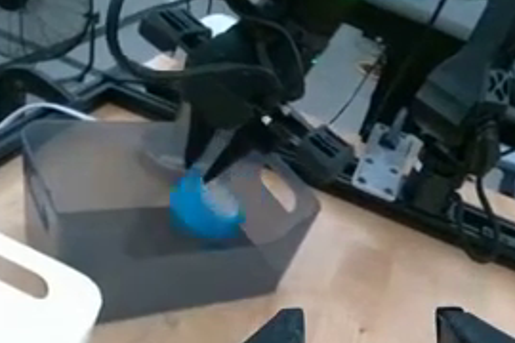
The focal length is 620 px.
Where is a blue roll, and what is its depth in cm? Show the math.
Location: (206, 204)
Edges: (175, 184), (232, 237)
Span in the image = sqrt((232 - 175)^2 + (237 - 184)^2) = 78 px
Actual span ≈ 6.5 cm
Distance = focal length * actual span / span in the image = 620 * 6.5 / 78 = 51.7 cm
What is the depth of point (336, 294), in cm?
52.5
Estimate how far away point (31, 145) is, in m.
0.450
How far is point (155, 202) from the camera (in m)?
0.545
